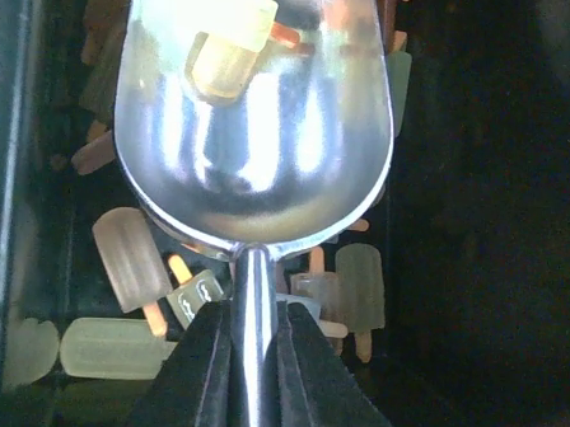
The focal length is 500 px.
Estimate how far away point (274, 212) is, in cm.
9.9
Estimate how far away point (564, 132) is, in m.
0.10
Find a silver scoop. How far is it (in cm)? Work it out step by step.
Position in the image: (253, 178)
Edge pixels: (128, 180), (380, 186)
Size in the image = sqrt((380 - 128)^2 + (186 - 180)^2) = 252 px
Physical size ≈ 4.9 cm
Distance from the camera = focal length * physical size / size in the image = 500 * 4.9 / 252 = 9.7 cm
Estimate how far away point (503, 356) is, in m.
0.11
